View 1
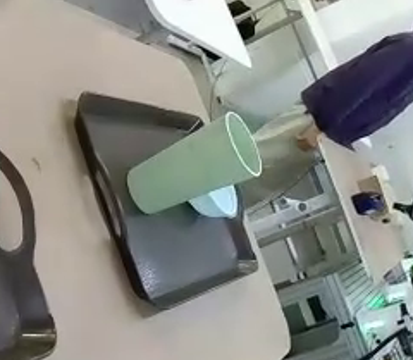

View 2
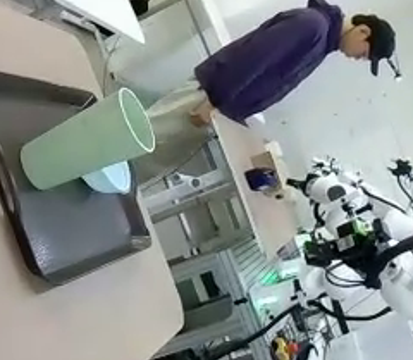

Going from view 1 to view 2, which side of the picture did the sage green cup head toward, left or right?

left

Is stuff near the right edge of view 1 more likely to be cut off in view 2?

no

